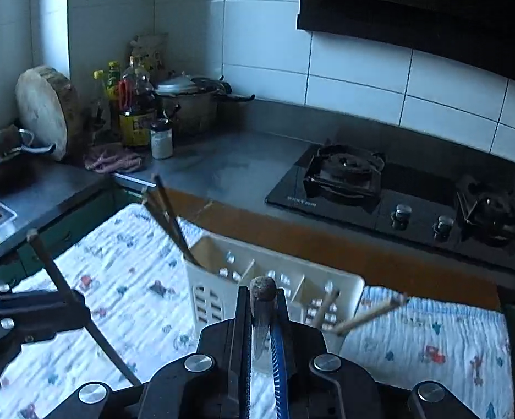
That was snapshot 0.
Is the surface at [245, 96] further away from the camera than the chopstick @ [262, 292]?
Yes.
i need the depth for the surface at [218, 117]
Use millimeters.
~1253 millimeters.
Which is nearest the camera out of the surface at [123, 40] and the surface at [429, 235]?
The surface at [429, 235].
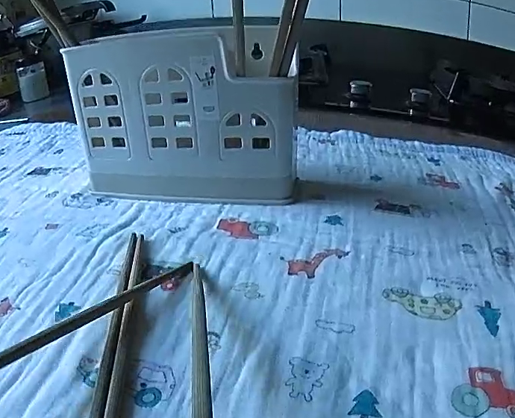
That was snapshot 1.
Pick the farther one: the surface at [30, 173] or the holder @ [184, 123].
The surface at [30, 173].
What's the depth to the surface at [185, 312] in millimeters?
~259 millimeters.
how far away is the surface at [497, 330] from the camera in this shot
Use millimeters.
~248 millimeters.
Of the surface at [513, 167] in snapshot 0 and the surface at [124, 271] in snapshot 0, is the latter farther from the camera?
No.
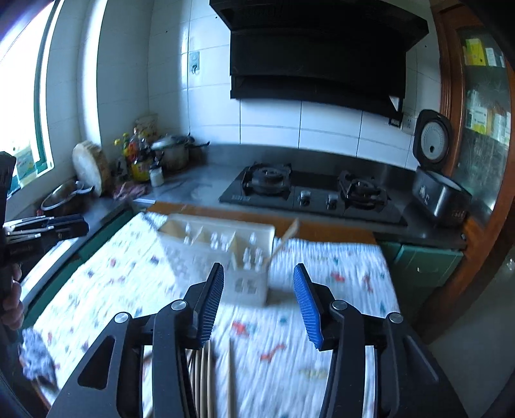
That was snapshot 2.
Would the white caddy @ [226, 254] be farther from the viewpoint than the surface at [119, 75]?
No.
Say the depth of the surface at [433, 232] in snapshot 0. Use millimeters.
~722 millimeters.
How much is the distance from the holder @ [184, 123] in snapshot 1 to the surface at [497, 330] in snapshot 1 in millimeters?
~275 millimeters.
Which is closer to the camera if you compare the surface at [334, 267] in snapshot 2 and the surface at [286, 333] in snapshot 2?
The surface at [286, 333] in snapshot 2.
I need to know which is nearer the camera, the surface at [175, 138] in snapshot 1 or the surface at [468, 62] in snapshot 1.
The surface at [175, 138] in snapshot 1.
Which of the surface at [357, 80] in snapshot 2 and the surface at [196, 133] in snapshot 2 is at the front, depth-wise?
The surface at [357, 80] in snapshot 2.
